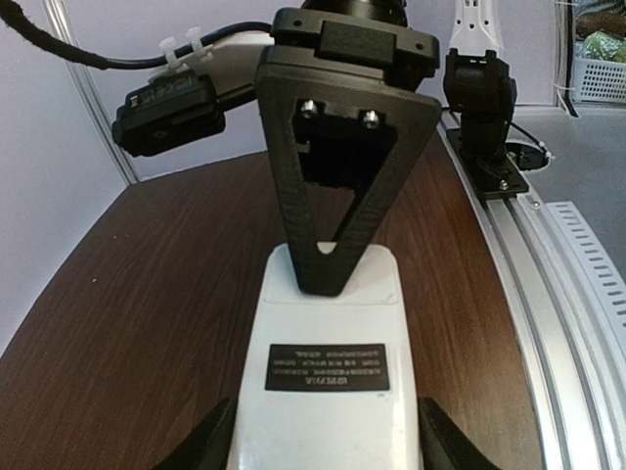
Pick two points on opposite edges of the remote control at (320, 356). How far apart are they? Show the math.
Physical size ≈ 5.2 cm
Edge pixels: (246, 356), (411, 356)
Apparent size = 411 - 246 = 165 px
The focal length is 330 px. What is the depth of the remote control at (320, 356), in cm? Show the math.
Depth = focal length * physical size / apparent size = 330 * 5.2 / 165 = 10.4 cm
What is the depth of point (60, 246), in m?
0.530
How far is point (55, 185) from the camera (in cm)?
52.6
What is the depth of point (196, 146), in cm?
67.7
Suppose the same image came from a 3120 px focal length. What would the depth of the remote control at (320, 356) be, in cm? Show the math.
Depth = focal length * physical size / apparent size = 3120 * 5.2 / 165 = 98.3 cm
